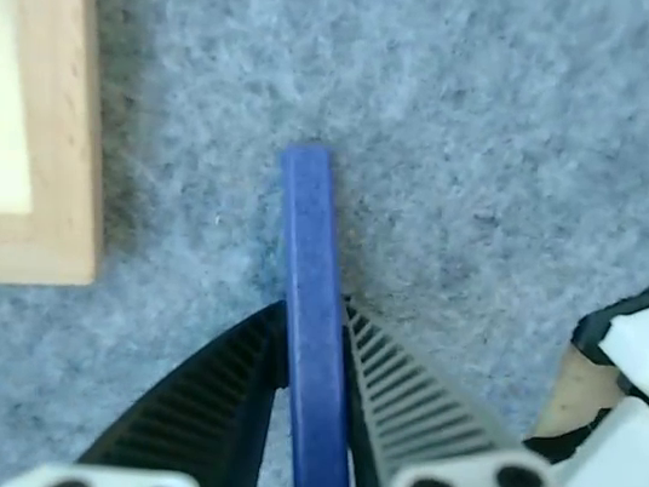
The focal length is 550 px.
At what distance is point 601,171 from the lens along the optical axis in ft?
0.37

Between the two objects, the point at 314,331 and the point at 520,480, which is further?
the point at 314,331

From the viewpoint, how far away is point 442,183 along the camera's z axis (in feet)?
0.36

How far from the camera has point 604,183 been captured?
0.12 m

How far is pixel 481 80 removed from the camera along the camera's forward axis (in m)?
0.10

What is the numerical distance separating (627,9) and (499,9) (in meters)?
0.02

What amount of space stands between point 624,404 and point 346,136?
8.4cm

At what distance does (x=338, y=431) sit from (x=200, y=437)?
2.5cm

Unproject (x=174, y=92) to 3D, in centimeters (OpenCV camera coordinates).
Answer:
(-2.5, -2.6, 9.2)

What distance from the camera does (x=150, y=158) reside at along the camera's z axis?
0.318ft

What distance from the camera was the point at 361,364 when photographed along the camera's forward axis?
0.10 metres

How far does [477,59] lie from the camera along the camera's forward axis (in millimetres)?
98

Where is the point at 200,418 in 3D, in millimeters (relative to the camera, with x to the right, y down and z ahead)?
(-20, 29, 90)

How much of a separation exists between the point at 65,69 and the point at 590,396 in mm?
147

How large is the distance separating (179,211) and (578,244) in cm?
8.6

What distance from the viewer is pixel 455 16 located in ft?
0.31

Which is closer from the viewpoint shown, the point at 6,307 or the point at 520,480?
the point at 520,480

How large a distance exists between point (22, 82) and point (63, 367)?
61 millimetres

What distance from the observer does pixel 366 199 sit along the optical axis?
108 mm

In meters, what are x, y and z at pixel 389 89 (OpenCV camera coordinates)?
(0.012, -0.028, 0.098)

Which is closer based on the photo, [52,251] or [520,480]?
[520,480]
